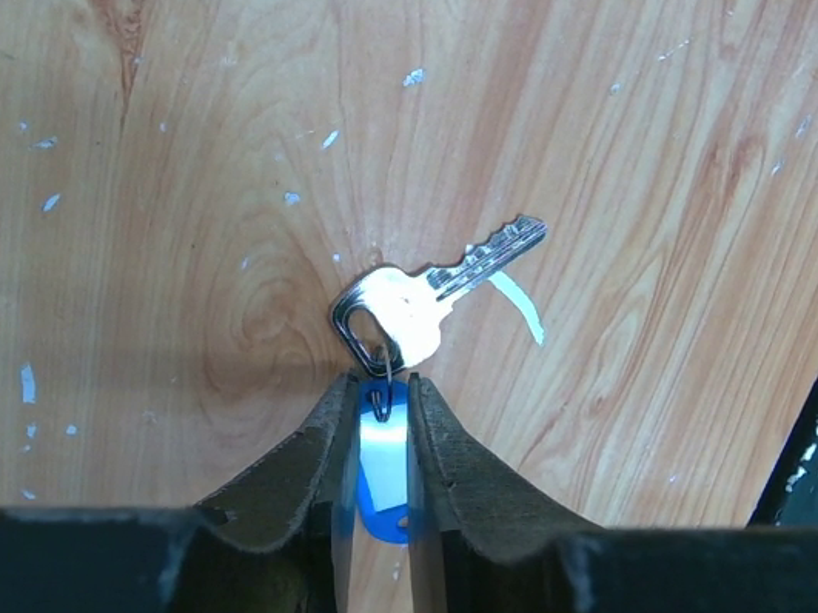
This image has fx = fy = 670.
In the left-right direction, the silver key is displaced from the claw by 0.5 cm to the right.
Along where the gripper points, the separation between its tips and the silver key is 1.6 cm.
